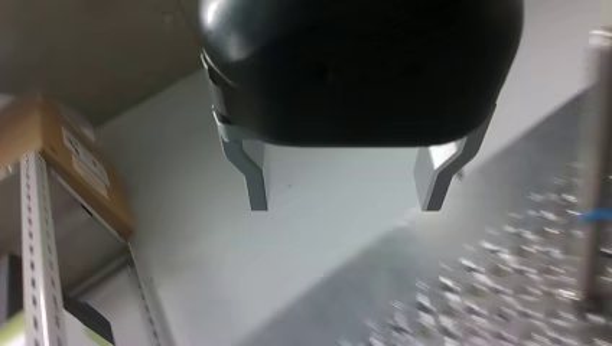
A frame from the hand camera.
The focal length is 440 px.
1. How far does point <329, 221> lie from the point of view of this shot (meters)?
1.273
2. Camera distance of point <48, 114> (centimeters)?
144.6
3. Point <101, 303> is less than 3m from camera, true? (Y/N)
Y
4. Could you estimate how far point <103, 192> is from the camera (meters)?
1.431
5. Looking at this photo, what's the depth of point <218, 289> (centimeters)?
124.1
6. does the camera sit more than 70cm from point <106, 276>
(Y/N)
Y
